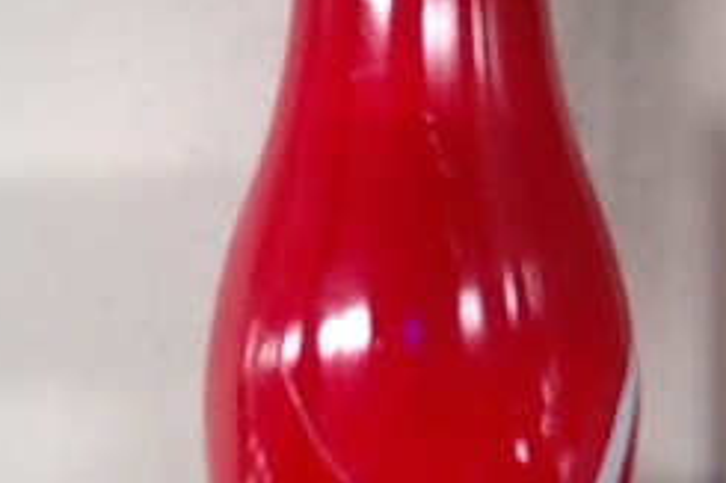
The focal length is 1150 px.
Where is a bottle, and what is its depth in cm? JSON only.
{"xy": [419, 386], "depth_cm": 11.2}
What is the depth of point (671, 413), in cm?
17.8
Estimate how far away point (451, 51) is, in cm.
11.4
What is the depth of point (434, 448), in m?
0.11
